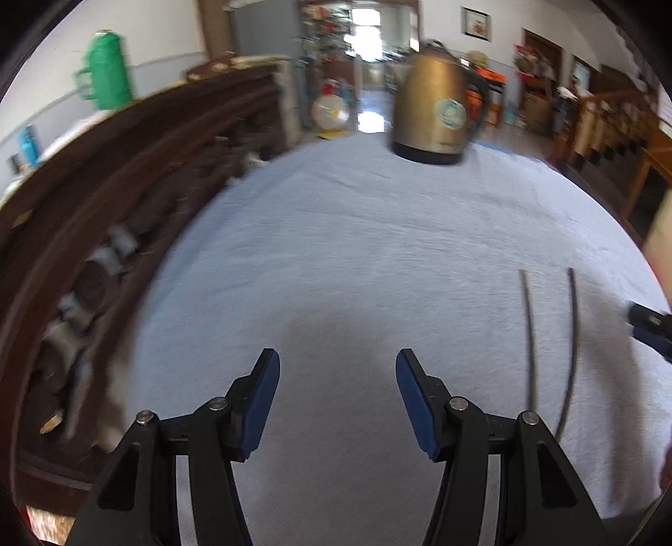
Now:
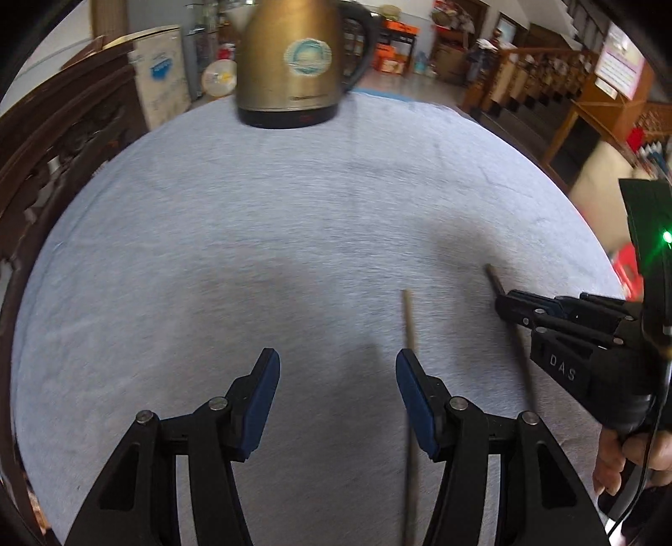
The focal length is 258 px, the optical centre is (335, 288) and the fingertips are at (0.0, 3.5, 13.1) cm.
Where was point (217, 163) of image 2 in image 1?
[389, 179]
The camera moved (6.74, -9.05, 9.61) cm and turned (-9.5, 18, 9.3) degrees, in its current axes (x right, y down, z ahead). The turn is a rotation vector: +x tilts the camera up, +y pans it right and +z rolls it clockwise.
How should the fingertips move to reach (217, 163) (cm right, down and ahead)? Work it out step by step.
In image 1: (389, 179)
Lens distortion: too large to triangulate
Depth ≈ 22.9 cm
Right of the camera ≈ -12.5 cm
Down from the camera ≈ -13.2 cm
Offset = (right, down, depth) − fingertips = (-12.5, -13.2, 22.9) − (0.0, 3.5, 13.1) = (-12.5, -16.7, 9.8) cm
Between the fingers? no
